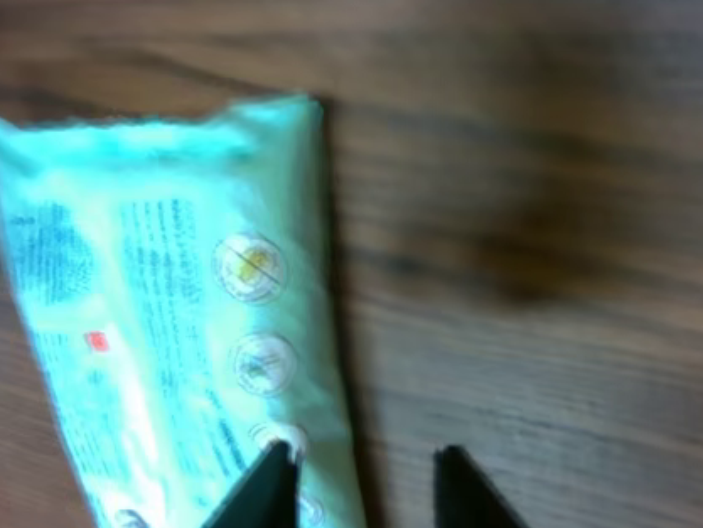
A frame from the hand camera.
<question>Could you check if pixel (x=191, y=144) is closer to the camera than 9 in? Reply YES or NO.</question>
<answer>YES</answer>
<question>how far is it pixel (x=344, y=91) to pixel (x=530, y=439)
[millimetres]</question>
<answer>87</answer>
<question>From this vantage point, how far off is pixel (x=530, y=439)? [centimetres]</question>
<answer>12.3</answer>
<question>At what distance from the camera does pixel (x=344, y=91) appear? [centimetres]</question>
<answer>11.2</answer>
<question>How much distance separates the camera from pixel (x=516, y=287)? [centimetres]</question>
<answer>11.3</answer>
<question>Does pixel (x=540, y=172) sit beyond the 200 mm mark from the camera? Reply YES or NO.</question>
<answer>NO</answer>
